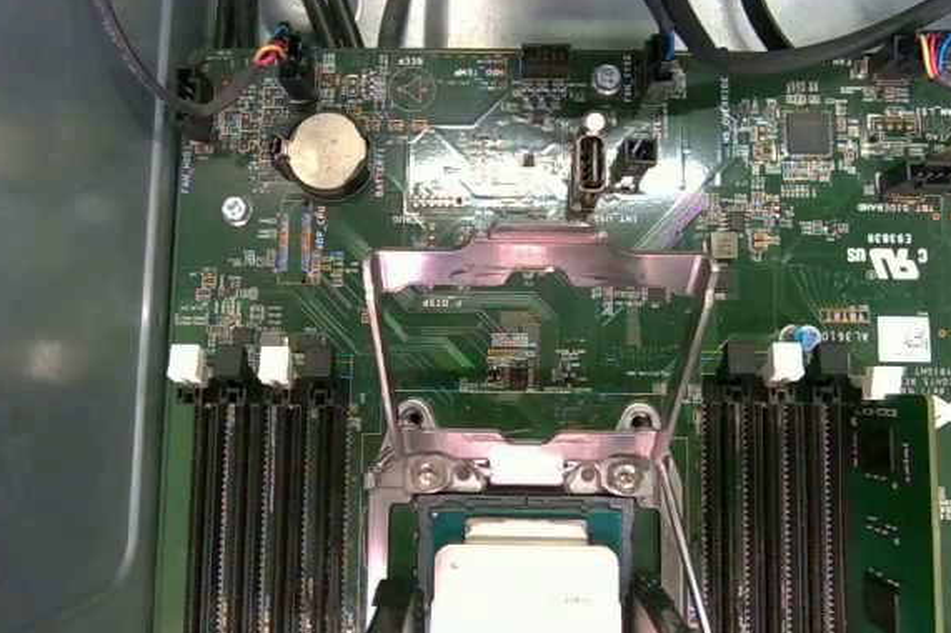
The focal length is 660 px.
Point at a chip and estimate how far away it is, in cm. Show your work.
Position in the image: (808, 130)
Edge pixels: (786, 133), (831, 133)
Apparent size = 831 - 786 = 45 px
Real size ~ 1.2 cm
Depth = focal length * real size / apparent size = 660 * 1.2 / 45 = 17.6 cm
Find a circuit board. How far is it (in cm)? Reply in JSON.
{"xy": [763, 180], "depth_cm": 16.8}
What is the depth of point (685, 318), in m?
0.166
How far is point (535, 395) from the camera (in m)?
0.164
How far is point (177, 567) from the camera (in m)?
0.159
